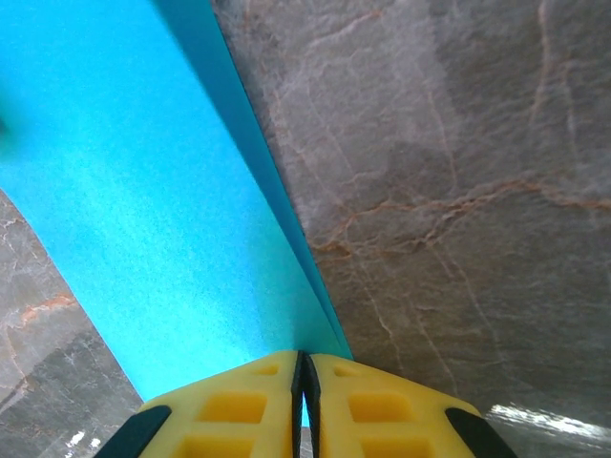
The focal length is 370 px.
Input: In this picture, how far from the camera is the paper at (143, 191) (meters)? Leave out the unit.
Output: 0.09
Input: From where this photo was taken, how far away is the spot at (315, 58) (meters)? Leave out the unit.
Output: 0.06
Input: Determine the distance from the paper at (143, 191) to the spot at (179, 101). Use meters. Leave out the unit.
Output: 0.03
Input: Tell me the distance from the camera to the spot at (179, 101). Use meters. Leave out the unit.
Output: 0.07
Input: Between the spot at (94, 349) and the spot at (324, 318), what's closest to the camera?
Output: spot at (324, 318)
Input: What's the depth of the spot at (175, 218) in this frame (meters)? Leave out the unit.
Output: 0.09
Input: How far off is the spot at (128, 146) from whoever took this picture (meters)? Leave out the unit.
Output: 0.09
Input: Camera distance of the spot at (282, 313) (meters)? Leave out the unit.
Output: 0.09
